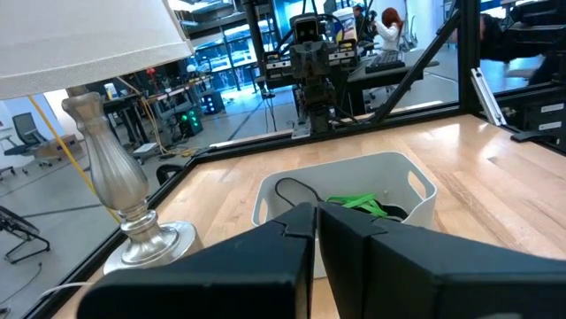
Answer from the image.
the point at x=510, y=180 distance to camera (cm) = 39.6
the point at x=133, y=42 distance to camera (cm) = 25.2
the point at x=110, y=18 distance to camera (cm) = 23.8
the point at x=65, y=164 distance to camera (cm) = 437.1
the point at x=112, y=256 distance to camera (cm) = 38.5
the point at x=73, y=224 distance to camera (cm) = 250.2
